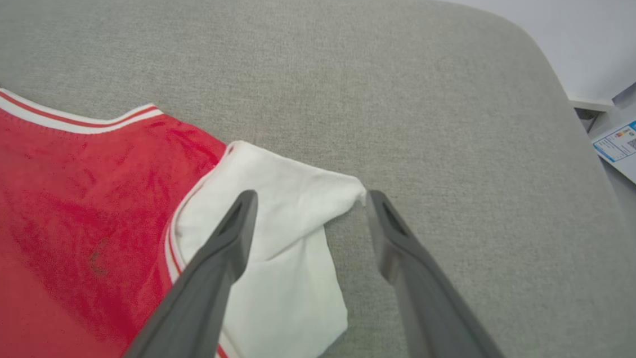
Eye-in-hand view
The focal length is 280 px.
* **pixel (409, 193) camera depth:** 19.2 centimeters
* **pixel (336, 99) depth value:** 22.2 centimeters
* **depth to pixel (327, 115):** 21.3 centimeters
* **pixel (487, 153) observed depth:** 21.9 centimeters
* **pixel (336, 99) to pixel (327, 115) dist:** 1.8 centimeters
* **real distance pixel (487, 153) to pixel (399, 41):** 13.9 centimeters
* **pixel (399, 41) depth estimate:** 27.4 centimeters
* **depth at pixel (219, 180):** 15.4 centimeters
